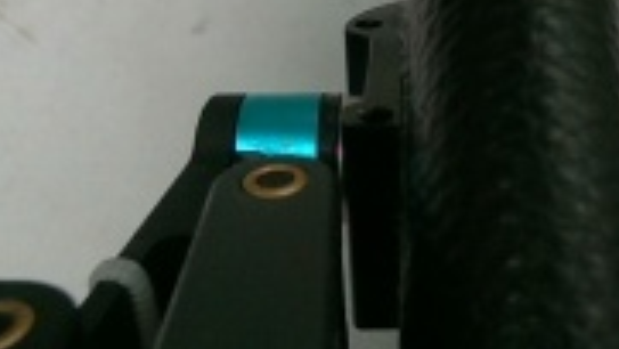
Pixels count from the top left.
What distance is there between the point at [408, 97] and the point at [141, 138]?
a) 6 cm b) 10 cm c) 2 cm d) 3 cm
b

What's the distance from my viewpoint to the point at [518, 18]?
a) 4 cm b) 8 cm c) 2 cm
b

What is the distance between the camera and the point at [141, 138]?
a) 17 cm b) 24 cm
a

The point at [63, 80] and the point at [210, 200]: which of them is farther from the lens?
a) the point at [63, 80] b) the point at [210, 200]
a

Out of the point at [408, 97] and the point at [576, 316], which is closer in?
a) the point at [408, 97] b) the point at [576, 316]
b

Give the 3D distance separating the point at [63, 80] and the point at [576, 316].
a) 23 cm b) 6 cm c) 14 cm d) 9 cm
c

